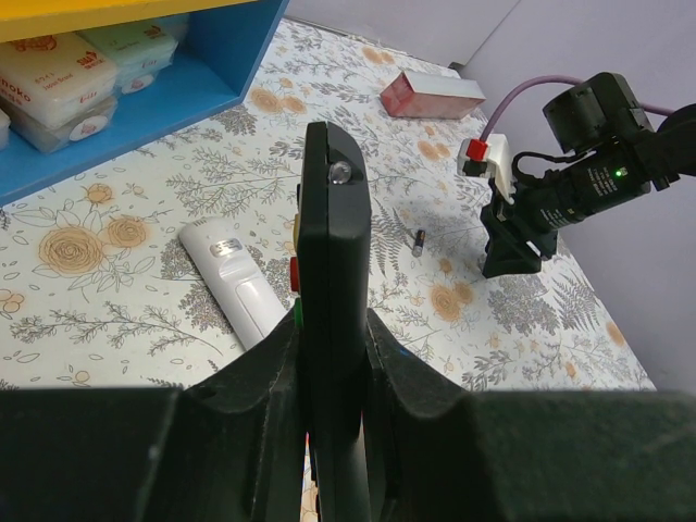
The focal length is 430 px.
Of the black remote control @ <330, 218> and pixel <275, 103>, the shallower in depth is the black remote control @ <330, 218>.
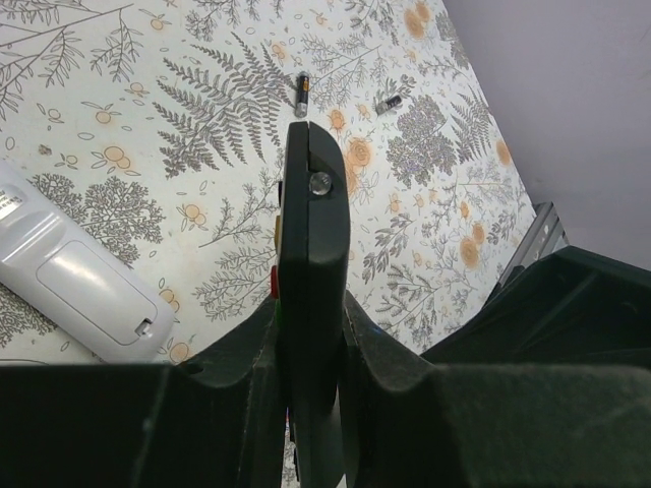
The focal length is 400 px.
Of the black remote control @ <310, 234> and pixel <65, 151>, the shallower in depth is the black remote control @ <310, 234>.
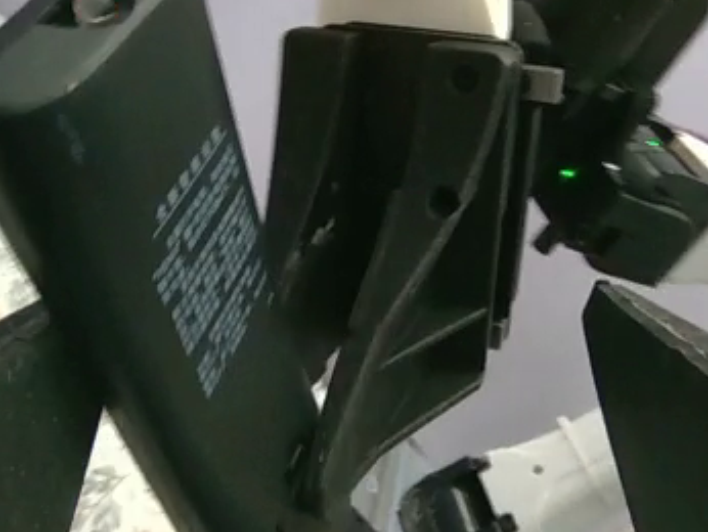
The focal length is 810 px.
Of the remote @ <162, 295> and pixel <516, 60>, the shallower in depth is the remote @ <162, 295>.
